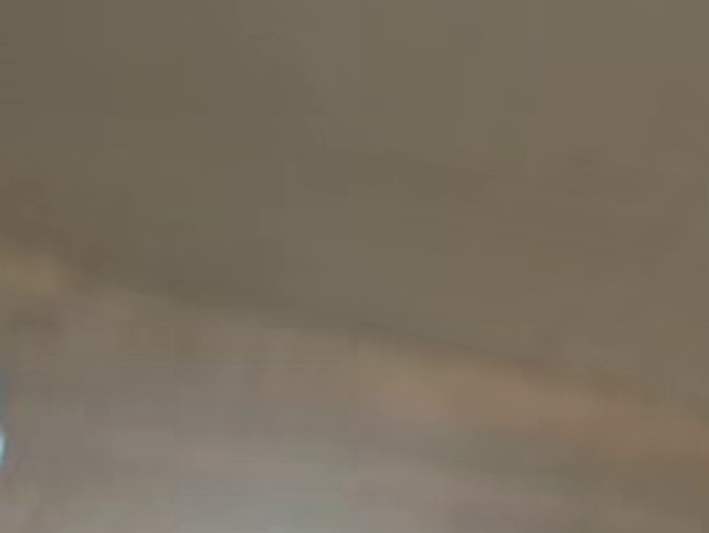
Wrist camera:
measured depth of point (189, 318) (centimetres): 78.2
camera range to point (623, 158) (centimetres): 66.8
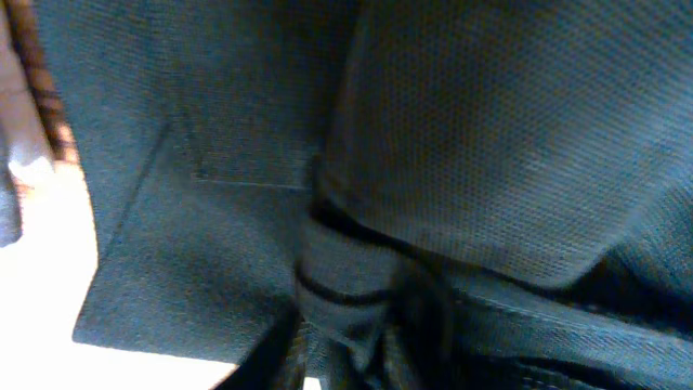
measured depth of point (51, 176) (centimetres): 10.4
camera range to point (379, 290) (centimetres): 8.4
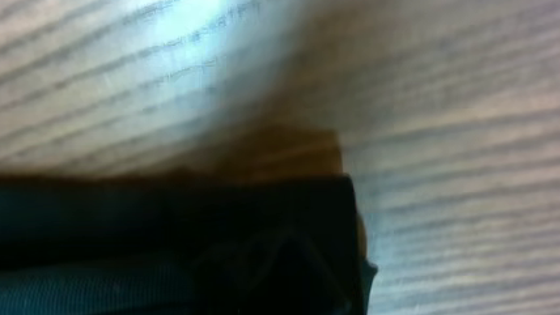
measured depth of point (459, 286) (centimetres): 17.2
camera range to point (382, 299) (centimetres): 17.5
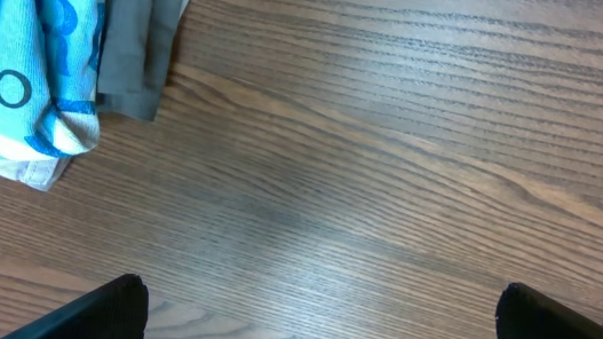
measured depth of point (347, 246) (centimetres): 25.0
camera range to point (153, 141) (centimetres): 23.7
